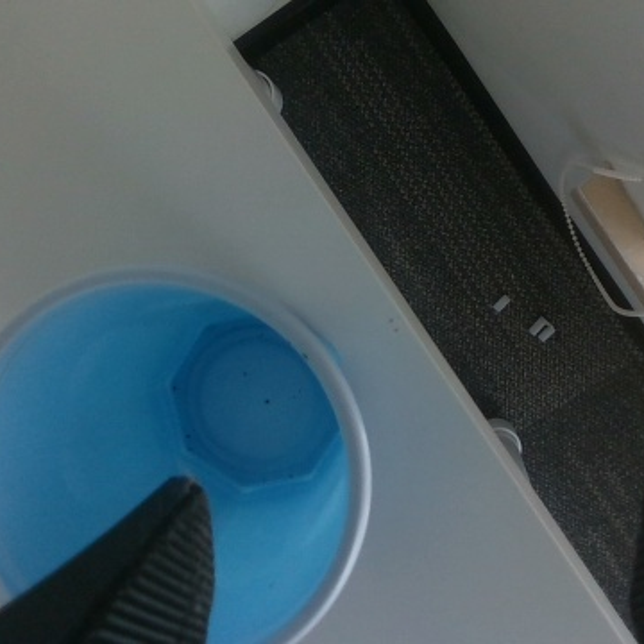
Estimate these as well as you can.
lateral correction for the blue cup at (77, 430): Left.
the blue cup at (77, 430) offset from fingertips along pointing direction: 6 cm.
